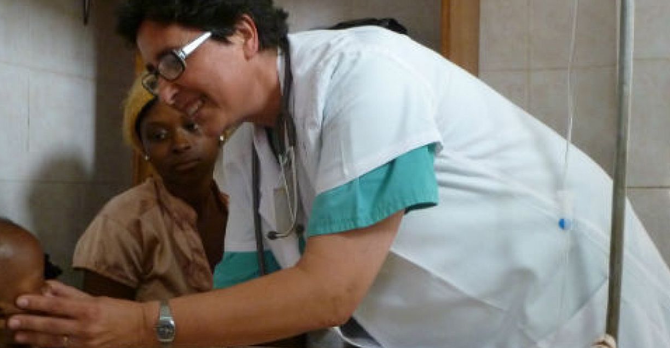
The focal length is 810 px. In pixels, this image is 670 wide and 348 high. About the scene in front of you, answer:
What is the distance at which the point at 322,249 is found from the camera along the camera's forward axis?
3.15ft

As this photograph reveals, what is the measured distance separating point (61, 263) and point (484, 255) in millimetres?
1731

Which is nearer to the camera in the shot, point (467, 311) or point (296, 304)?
point (296, 304)

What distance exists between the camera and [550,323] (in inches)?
45.8

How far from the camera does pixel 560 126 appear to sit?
7.48ft

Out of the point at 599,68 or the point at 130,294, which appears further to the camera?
the point at 599,68

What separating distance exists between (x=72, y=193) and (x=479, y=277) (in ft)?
5.73

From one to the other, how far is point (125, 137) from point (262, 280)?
1216 millimetres

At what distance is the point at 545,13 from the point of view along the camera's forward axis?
228cm

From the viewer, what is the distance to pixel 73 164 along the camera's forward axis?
2.55 meters

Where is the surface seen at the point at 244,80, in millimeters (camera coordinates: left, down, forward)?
(124, -129, 1107)

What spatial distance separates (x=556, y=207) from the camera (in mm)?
1175

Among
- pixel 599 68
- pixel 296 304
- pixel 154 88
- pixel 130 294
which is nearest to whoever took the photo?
pixel 296 304

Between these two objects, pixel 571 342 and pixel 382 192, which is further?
pixel 571 342

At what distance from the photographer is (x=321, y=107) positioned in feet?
3.42

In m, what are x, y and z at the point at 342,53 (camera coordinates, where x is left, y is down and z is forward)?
(-0.01, -0.16, 1.06)

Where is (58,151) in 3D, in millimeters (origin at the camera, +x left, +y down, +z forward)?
(858, -71, 2484)

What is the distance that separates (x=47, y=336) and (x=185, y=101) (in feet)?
1.18

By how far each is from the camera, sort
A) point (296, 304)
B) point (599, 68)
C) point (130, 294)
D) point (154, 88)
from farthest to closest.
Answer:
1. point (599, 68)
2. point (130, 294)
3. point (154, 88)
4. point (296, 304)

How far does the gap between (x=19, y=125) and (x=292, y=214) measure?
1.44 m

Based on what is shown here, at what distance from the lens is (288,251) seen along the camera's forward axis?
1205mm

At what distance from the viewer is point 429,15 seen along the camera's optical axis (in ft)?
8.05

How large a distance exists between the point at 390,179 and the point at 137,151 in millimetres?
1537
